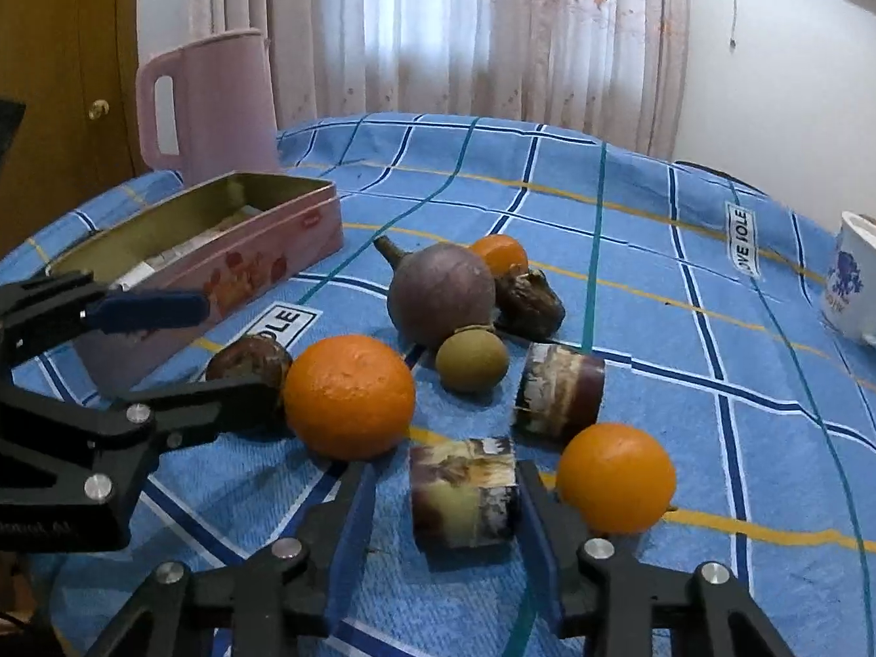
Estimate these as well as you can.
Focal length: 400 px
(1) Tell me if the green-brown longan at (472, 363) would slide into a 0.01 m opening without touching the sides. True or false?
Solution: False.
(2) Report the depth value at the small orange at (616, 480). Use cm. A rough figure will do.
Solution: Looks like 10 cm.
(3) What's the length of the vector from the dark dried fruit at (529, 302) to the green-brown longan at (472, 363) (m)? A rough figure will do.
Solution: My estimate is 0.05 m.
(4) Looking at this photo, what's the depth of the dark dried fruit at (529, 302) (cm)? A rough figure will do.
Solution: Looks like 18 cm.
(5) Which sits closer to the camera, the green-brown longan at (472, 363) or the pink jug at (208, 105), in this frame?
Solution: Looks like the green-brown longan.
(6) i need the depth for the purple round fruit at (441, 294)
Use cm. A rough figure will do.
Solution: Maybe 16 cm.
